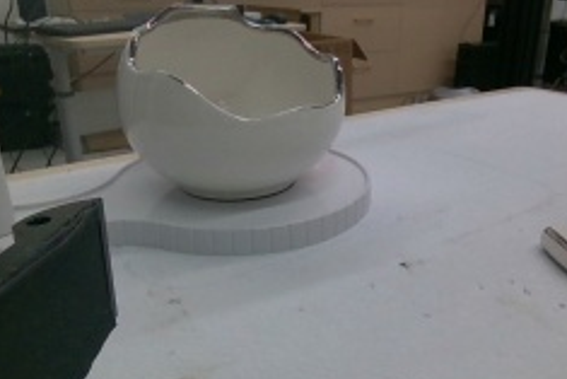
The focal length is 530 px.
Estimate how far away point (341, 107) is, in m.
0.308
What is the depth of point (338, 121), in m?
0.311
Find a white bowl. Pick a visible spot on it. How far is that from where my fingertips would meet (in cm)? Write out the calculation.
Where the fingertips would meet: pixel (353, 227), depth ≈ 11.4 cm
White bowl: pixel (228, 88), depth ≈ 35.8 cm
Forward = object depth - fingertip depth = 35.8 - 11.4 = 24.4 cm
Right of the fingertips ≈ -6.5 cm
Down from the fingertips ≈ -7.9 cm
Distance = √(forward² + right² + down²) = √(24.4² + (-6.5)² + (-7.9)²) = 26.5 cm
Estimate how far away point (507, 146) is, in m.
0.465
